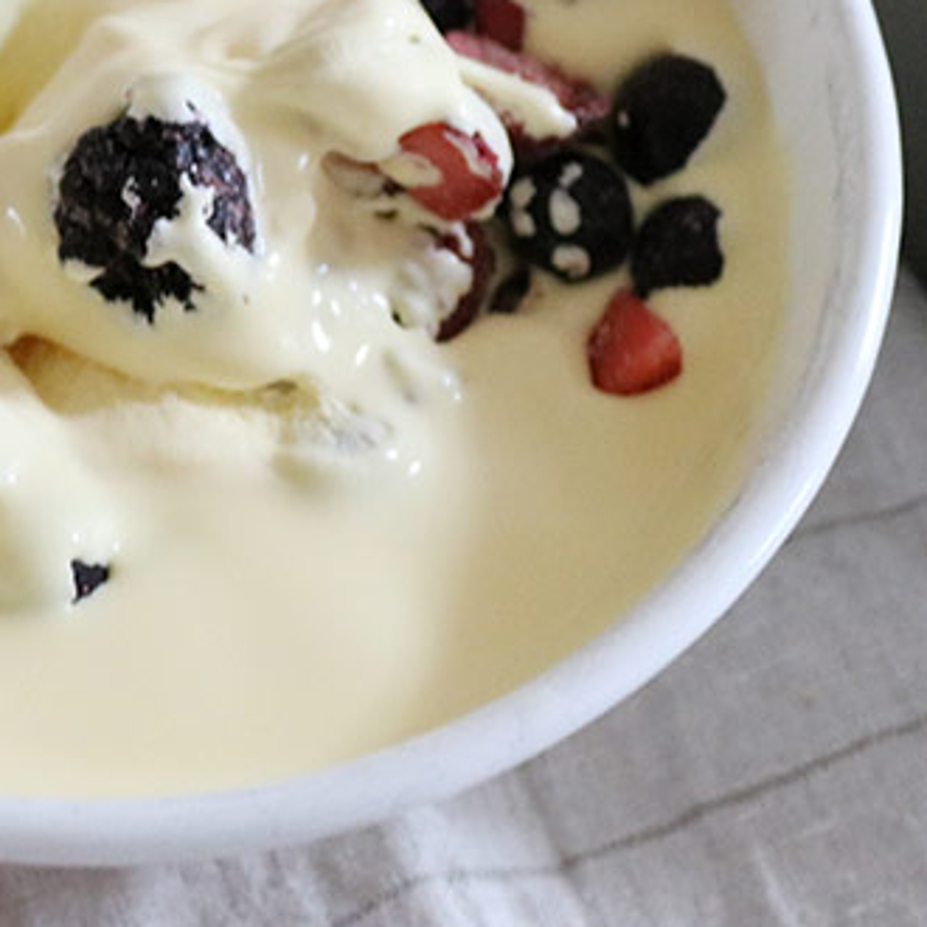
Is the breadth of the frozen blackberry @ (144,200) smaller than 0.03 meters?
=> yes
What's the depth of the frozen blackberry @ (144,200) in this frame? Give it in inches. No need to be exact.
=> 14 inches
